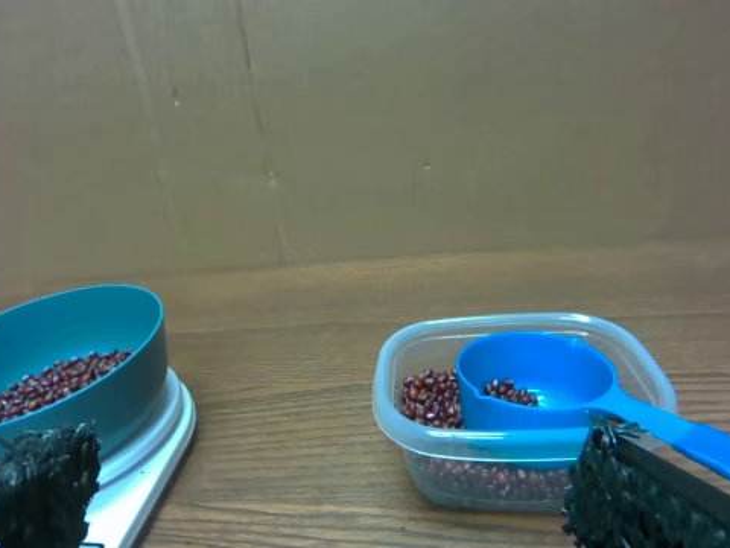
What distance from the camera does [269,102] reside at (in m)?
0.57

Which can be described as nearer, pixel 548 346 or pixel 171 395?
pixel 548 346

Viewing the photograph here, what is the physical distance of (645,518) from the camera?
0.257 ft

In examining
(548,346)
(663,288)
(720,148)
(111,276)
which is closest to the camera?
(548,346)

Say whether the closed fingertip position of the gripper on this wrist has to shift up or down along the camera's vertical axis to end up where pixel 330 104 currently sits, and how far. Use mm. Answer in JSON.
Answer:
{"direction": "up", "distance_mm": 230}

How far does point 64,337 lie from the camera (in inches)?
15.28

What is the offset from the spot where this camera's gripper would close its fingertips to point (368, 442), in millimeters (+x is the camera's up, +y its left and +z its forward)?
(-84, -7, 254)

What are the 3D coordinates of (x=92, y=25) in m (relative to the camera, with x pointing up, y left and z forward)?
(0.286, 0.314, 0.546)

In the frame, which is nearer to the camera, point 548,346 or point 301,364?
point 548,346

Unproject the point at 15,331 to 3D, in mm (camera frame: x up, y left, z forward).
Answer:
(-45, 273, 370)

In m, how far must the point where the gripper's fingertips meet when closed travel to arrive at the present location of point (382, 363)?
0.22

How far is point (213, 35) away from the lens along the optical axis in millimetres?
543

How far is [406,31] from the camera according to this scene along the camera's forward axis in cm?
52.9

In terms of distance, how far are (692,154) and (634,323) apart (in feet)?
0.79

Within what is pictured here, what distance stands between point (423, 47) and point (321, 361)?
0.35 metres

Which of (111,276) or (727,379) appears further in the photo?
(111,276)

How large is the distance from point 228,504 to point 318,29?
0.47 metres

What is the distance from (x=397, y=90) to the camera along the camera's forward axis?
0.55 m

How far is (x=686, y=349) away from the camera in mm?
407

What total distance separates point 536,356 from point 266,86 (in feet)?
1.39

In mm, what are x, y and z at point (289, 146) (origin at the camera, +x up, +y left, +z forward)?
(153, 91, 589)

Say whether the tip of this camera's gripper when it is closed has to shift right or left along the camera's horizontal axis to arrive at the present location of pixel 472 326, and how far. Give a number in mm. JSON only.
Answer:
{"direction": "right", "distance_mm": 78}

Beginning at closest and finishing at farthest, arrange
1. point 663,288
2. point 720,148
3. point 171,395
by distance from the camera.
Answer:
point 171,395 → point 663,288 → point 720,148

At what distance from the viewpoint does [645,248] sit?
580 millimetres

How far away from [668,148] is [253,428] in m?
0.53

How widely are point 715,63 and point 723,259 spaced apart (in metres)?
0.20

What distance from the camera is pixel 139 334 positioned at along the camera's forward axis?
0.38m
